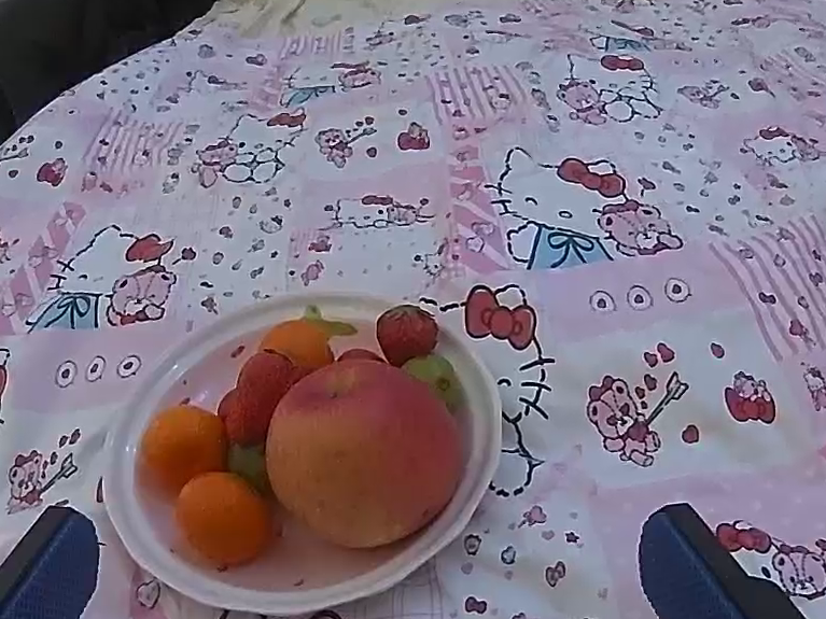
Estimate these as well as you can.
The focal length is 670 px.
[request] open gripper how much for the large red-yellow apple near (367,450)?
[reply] 8.1 centimeters.
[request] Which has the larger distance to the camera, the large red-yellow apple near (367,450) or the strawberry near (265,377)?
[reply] The strawberry.
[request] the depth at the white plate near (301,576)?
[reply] 27.6 centimeters.
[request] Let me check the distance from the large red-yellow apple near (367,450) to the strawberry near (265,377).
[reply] 7.8 centimeters.
